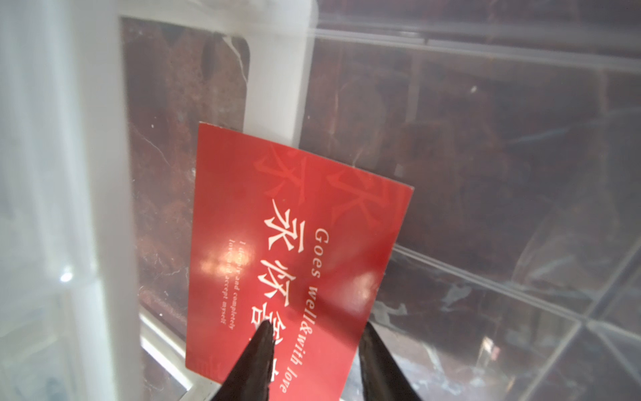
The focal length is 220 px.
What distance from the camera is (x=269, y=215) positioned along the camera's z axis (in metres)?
0.100

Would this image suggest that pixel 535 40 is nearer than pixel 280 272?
Yes

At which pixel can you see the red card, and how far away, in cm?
(295,249), 9.9 cm

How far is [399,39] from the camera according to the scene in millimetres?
76

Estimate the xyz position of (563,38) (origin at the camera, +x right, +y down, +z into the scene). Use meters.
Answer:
(0.067, -0.041, 0.060)

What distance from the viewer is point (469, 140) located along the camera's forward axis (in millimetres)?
74

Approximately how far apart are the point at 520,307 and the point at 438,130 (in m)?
0.063

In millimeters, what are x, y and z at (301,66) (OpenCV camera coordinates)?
(-4, -50, 89)

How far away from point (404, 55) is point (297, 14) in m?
0.043

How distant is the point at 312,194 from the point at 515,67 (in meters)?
0.074

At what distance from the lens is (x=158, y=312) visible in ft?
0.599

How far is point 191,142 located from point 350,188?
0.308 feet

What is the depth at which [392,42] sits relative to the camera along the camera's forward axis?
7.7 cm

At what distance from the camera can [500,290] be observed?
79mm

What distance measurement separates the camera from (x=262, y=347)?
7.9 cm

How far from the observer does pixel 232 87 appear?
0.106 m

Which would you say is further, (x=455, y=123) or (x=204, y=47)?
(x=204, y=47)
